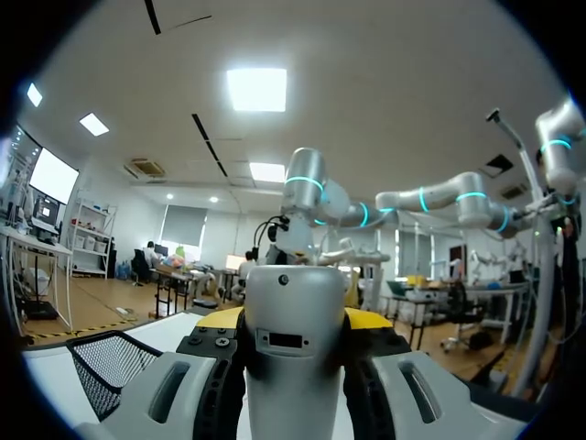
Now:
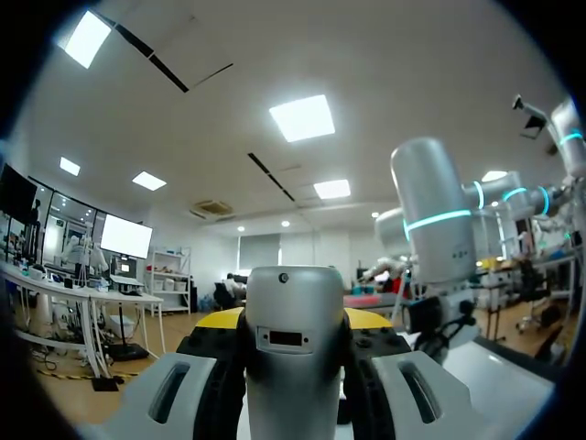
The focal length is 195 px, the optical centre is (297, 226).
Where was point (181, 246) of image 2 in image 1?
[109, 203]
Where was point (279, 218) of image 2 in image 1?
[209, 192]
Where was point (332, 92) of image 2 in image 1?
[297, 70]
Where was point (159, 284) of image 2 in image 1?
[81, 241]
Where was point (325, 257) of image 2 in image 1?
[247, 242]
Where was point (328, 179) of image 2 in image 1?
[265, 160]
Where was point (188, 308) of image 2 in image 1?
[105, 272]
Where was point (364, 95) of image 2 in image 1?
[328, 82]
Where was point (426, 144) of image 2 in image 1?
moved
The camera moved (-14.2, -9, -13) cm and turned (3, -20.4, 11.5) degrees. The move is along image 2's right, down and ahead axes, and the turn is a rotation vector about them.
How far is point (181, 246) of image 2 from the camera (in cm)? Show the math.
Match in image 1: (109, 203)
Lens distortion: too large to triangulate
Depth by eye: about 444.3 cm
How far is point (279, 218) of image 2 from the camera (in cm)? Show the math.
Match in image 1: (209, 192)
Lens distortion: too large to triangulate
Depth by eye: about 470.7 cm
